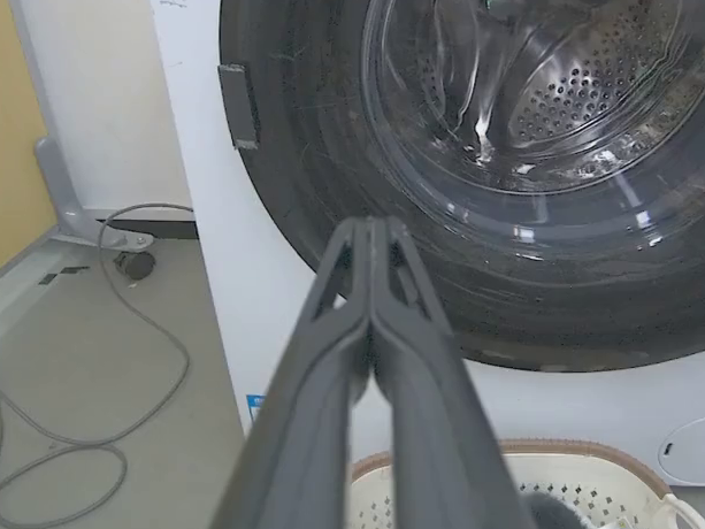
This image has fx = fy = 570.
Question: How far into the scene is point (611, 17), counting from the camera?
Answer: 39.1 centimetres

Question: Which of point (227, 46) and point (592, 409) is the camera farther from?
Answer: point (592, 409)

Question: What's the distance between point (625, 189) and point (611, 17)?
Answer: 14.3 centimetres

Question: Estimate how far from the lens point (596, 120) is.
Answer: 44.0 centimetres

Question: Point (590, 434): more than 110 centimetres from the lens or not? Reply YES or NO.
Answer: NO

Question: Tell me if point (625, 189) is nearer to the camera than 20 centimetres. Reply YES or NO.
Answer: NO

